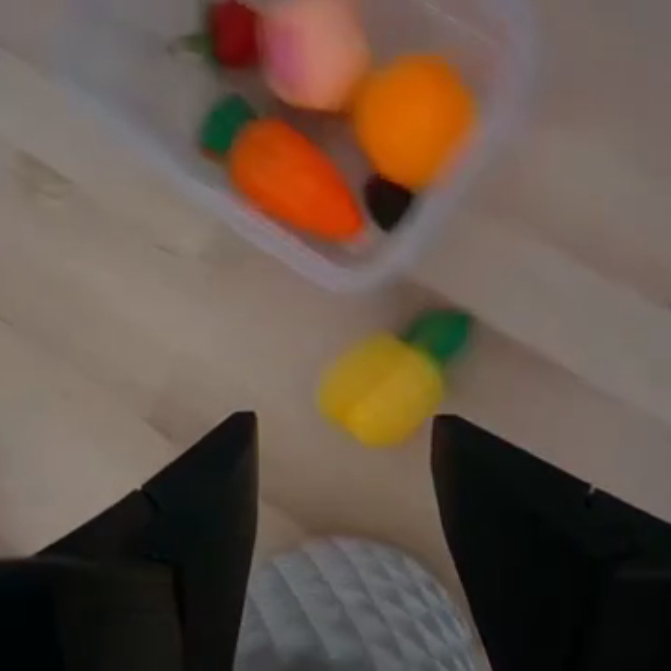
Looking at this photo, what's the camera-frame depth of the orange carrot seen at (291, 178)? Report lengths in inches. around 10.6 in
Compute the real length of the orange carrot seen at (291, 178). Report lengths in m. around 0.071 m
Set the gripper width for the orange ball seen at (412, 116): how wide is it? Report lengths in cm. around 5.0 cm
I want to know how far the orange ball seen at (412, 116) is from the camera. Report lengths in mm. around 243 mm
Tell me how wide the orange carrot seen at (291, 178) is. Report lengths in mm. around 37 mm
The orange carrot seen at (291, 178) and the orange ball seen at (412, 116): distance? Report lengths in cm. around 5.8 cm
